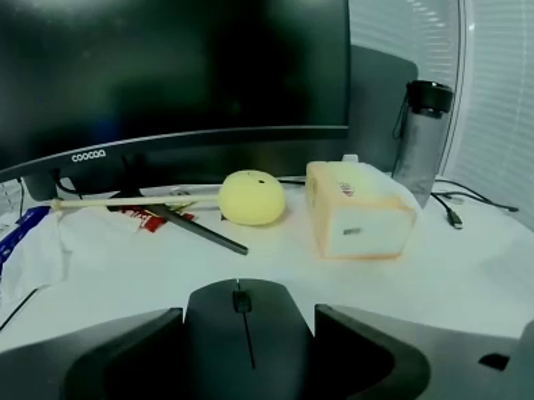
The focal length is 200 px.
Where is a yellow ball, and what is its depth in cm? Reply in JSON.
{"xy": [252, 198], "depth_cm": 23.3}
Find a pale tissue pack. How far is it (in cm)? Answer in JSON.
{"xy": [363, 214], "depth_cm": 17.7}
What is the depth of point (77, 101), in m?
0.159
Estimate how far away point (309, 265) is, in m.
0.201
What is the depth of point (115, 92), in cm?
16.7
